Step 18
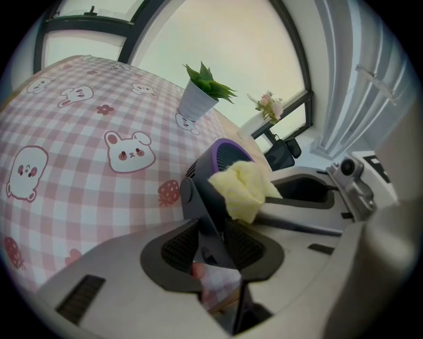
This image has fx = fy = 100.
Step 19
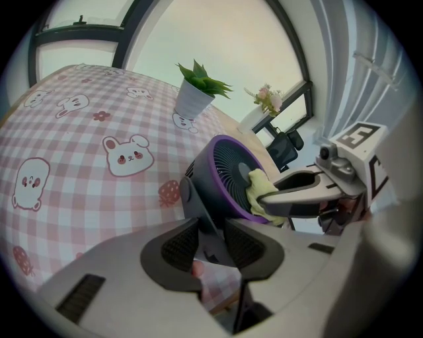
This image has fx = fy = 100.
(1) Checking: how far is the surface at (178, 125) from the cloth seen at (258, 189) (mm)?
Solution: Best guess: 243 millimeters.
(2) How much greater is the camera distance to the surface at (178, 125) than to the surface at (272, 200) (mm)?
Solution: The surface at (178, 125) is 140 millimeters farther back.
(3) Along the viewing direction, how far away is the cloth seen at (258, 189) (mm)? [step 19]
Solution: It's about 123 millimeters away.
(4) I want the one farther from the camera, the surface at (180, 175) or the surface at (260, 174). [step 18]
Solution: The farther one is the surface at (180, 175).
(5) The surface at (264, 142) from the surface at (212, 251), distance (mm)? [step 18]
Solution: I get 1905 millimeters.
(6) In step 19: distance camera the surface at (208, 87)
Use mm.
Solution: Roughly 227 millimeters from the viewpoint.
